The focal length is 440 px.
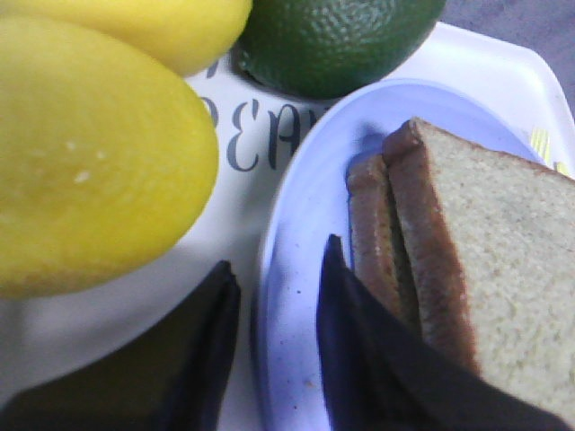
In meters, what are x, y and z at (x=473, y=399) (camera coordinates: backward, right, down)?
(-0.065, 0.027, 0.030)

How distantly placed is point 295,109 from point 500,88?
19.6 centimetres

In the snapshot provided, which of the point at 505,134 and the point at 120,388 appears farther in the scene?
the point at 505,134

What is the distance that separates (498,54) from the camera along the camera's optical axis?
31.7 cm

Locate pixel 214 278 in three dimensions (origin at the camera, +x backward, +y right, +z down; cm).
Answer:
(-10.9, -1.8, 2.1)

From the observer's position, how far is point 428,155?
0.168m

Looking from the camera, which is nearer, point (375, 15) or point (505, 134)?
point (375, 15)

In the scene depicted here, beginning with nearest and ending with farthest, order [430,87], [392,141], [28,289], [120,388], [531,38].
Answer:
[120,388] < [28,289] < [392,141] < [430,87] < [531,38]

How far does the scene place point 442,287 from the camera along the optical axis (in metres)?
0.145

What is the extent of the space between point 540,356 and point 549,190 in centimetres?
7.3

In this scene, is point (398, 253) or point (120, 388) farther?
point (398, 253)

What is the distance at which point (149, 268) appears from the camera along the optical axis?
13.9 centimetres

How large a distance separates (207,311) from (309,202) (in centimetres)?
9.2

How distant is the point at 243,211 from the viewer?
0.544 ft

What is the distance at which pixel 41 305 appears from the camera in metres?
0.120

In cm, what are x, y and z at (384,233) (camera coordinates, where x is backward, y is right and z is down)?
(-16.7, 3.6, 1.4)

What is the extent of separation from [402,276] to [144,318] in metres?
0.089

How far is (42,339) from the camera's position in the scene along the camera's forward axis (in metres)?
0.118

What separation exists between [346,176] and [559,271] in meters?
0.090

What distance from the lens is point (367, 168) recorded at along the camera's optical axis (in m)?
0.179

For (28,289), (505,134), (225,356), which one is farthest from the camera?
(505,134)

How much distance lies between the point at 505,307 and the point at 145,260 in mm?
120

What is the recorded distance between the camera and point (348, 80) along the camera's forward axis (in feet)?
0.550
